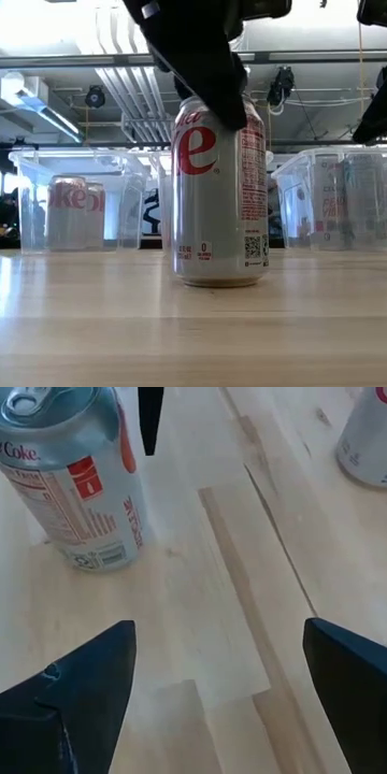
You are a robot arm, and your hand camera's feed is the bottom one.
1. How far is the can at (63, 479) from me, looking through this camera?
The camera is separated from the can at (63, 479) by 0.155 m.
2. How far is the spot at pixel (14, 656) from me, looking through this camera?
The camera is separated from the spot at pixel (14, 656) by 0.225 m.
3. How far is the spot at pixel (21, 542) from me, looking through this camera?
The camera is separated from the spot at pixel (21, 542) by 0.258 m.
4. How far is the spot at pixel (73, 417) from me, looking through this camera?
The camera is separated from the spot at pixel (73, 417) by 0.142 m.
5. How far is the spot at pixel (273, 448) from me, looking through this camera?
The camera is separated from the spot at pixel (273, 448) by 0.293 m.
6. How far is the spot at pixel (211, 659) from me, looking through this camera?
The camera is separated from the spot at pixel (211, 659) by 0.223 m.
